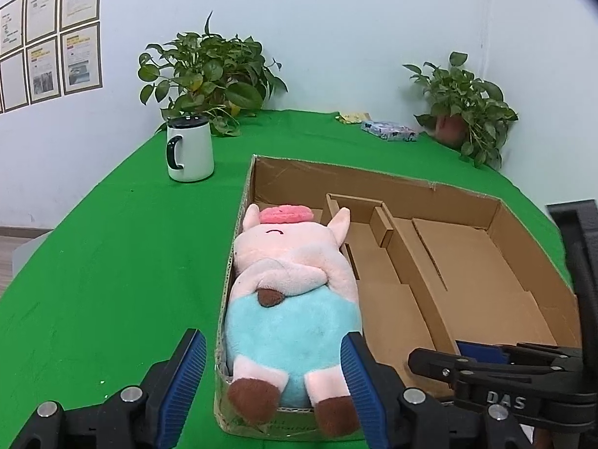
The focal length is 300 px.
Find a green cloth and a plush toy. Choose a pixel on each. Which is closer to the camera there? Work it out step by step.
Green cloth: at (100, 305), depth: about 28.5 cm
Plush toy: at (293, 307), depth: about 18.1 cm
Depths: 18.1 < 28.5
Closer: plush toy
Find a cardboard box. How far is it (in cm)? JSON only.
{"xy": [445, 263], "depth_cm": 37.1}
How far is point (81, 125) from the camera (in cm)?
108.7
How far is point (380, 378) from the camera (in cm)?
8.6
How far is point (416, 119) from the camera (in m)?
1.05
